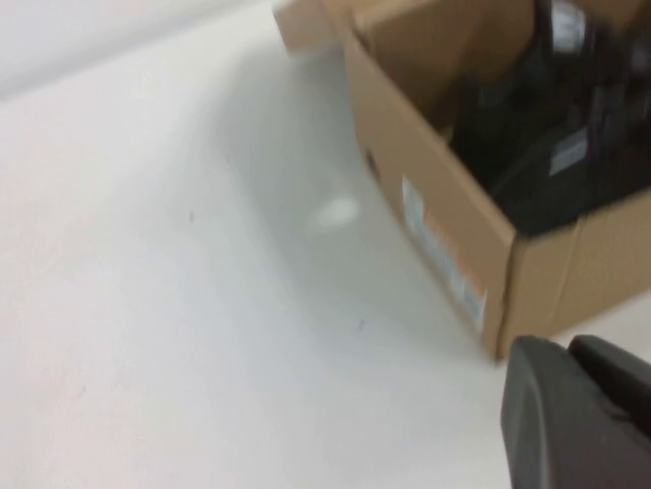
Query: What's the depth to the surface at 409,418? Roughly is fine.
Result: I'd say 39 cm.
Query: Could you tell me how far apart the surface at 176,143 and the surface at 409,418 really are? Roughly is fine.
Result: Straight line: 35 cm.
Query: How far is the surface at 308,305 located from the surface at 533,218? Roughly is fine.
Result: 17 cm
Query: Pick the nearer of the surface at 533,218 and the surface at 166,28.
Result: The surface at 533,218 is nearer.
